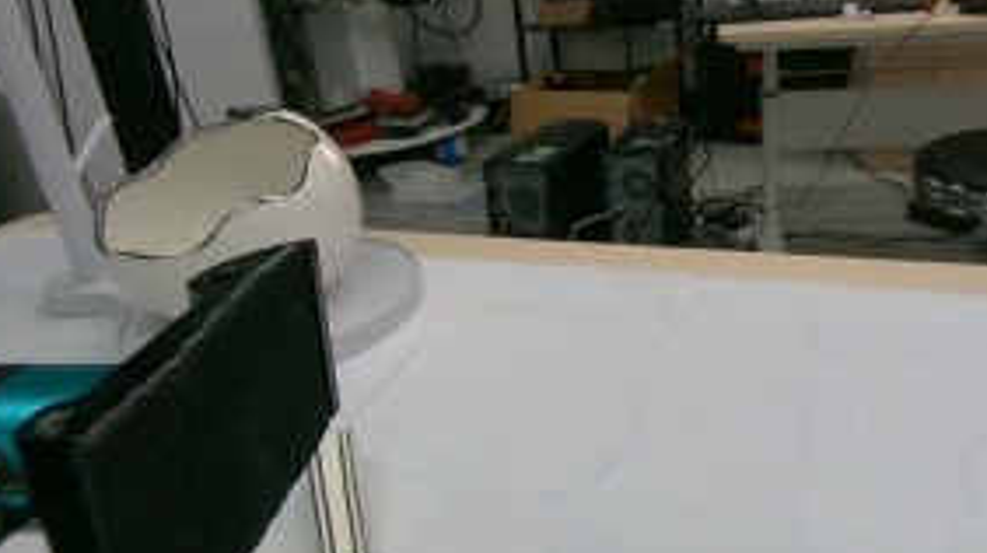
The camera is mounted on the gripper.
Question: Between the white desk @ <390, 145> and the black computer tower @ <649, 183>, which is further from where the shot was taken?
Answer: the white desk

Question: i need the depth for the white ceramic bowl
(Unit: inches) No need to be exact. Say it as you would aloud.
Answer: eighteen inches

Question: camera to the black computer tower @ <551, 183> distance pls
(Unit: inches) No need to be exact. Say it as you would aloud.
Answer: sixty-eight inches

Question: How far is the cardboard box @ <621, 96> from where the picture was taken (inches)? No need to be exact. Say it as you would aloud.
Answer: one hundred one inches

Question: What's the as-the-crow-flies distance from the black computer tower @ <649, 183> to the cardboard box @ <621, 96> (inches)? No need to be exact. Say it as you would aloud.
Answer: thirty-two inches

